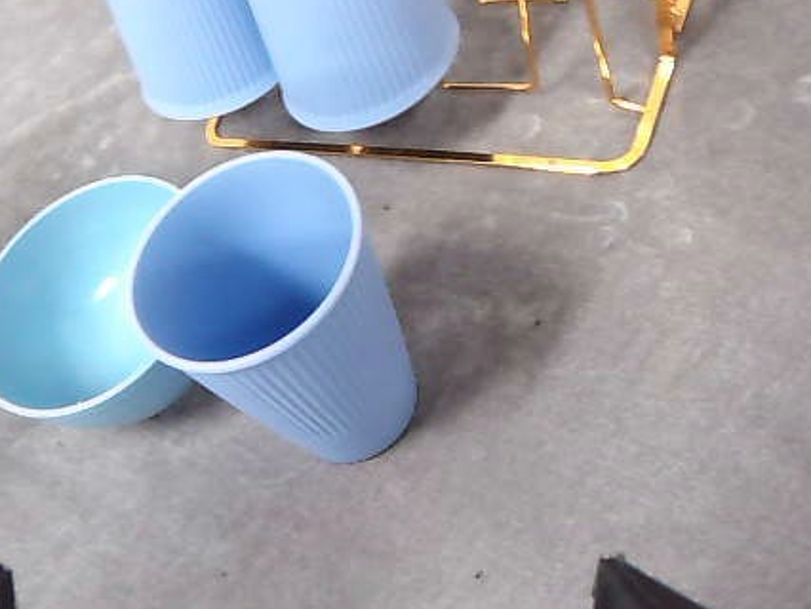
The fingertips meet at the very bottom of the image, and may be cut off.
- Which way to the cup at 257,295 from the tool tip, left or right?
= left
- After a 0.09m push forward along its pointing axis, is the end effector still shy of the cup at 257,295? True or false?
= true
